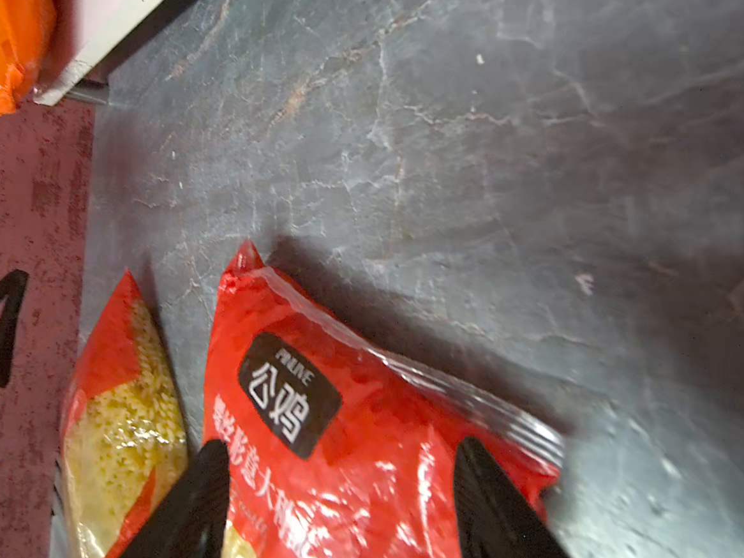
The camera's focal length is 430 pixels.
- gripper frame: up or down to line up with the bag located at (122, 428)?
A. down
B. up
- A. down
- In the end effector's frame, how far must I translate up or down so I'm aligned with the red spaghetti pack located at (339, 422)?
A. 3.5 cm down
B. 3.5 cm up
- A. 3.5 cm down
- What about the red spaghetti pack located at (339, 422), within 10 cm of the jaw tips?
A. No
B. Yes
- B. Yes
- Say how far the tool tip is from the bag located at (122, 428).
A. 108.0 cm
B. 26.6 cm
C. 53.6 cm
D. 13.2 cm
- B. 26.6 cm
